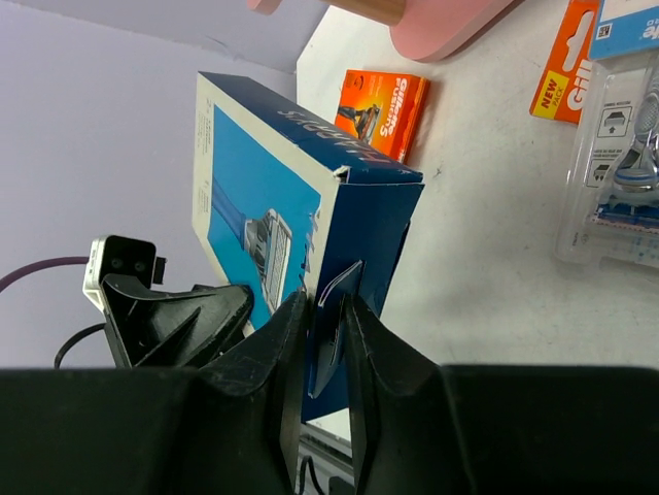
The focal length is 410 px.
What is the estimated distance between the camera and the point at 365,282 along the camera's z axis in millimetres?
145

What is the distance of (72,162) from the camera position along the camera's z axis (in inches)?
26.26

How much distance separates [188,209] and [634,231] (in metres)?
0.67

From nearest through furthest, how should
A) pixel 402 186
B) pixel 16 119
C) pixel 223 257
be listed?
pixel 402 186, pixel 223 257, pixel 16 119

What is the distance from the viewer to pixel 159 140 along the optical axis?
0.74 metres

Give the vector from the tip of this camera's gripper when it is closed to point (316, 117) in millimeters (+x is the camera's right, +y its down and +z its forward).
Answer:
(-2, -77, 35)

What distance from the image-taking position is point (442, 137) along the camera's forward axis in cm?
39.9

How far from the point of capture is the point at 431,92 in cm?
42.1

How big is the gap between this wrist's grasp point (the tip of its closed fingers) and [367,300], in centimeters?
1.8

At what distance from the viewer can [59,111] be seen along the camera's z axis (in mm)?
675

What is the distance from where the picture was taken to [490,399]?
32mm

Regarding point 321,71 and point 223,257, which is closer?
point 223,257

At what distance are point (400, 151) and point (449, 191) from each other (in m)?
0.08

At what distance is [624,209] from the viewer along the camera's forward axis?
0.21 metres

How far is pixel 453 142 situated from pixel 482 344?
0.19 meters

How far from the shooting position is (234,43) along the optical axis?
0.80 m

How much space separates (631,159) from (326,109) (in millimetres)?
530

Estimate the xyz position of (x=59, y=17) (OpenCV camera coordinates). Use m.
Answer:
(-0.472, -0.403, 0.705)

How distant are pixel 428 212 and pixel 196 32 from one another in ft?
2.04

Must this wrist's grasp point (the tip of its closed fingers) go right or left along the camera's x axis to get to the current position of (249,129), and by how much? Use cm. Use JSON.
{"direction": "left", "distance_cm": 3.2}

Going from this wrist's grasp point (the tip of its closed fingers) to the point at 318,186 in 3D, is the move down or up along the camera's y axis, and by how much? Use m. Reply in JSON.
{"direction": "up", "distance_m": 0.038}

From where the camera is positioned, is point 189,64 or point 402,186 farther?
point 189,64

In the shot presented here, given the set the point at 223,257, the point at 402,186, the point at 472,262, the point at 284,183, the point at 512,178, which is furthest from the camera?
the point at 472,262

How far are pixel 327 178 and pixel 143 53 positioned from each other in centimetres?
79.6

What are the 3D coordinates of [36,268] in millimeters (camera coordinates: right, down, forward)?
(-448, 35, 618)

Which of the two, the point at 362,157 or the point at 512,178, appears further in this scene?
the point at 512,178

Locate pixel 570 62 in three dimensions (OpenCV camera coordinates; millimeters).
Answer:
(155, -117, 255)
